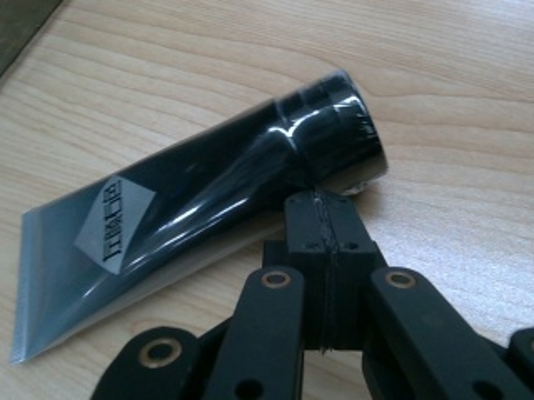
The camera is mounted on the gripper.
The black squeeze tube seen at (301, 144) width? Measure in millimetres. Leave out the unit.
42
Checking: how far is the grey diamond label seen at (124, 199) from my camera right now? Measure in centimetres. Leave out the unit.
12.4
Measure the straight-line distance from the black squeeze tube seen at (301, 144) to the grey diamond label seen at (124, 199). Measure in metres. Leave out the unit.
0.063
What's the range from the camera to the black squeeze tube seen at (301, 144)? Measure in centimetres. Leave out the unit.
11.0
